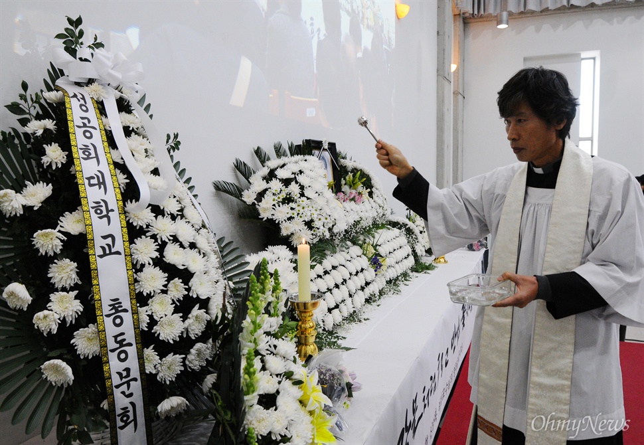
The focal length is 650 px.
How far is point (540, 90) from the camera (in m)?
2.201
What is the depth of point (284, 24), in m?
3.333
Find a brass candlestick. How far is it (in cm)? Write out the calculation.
Pixel: (306, 324)
Edge pixels: (305, 359), (311, 292)
Span in pixels = √((311 - 305)² + (359 - 292)²) = 67 px
True span ≈ 21.5 cm
Distance from the camera = focal length · true span / span in pixels = 650 · 21.5 / 67 = 208.6 cm
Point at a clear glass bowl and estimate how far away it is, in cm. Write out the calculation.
Pixel: (479, 289)
Edge pixels: (449, 290), (513, 289)
Span in pixels = √((513 - 449)² + (290 - 289)²) = 64 px
True span ≈ 21.7 cm
Distance from the camera = focal length · true span / span in pixels = 650 · 21.7 / 64 = 220.4 cm
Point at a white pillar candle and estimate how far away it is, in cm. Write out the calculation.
Pixel: (304, 271)
Edge pixels: (303, 239), (304, 301)
Span in pixels = √((304 - 303)² + (301 - 239)²) = 62 px
True span ≈ 18.8 cm
Distance from the camera = focal length · true span / span in pixels = 650 · 18.8 / 62 = 197.1 cm
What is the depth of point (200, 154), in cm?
267.3
